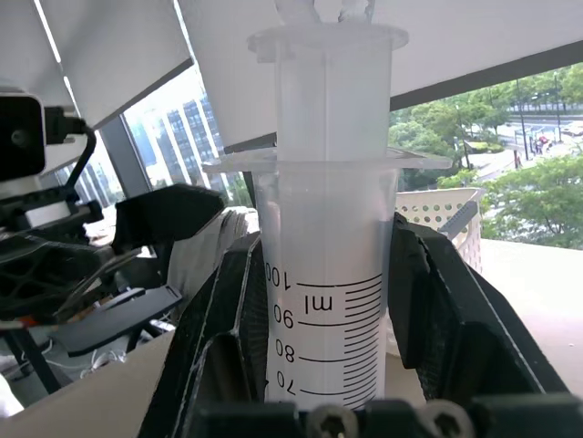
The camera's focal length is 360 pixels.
(1) Less than 0.14 m between the lens and the surface at (352,267)?
Solution: Yep.
(2) how far is it the surface at (352,267) to the surface at (397,233)
In m, please.
Solution: 0.015 m.
(3) Depth check: which is nearer the camera, the surface at (344,402) or the surface at (491,292)?
Solution: The surface at (491,292).
(4) Camera distance of the surface at (217,284), in m?
Solution: 0.073 m.
(5) What's the camera's distance to the surface at (274,37), in m?
Solution: 0.078 m.
(6) From the viewpoint of this shot, is the surface at (397,233) under 0.2 m away?
Solution: Yep.
(7) Camera distance of the surface at (357,308), in m?
Solution: 0.089 m.
(8) What is the distance between the surface at (274,37) and the surface at (357,308), measured point to point, in m?
Solution: 0.066 m.
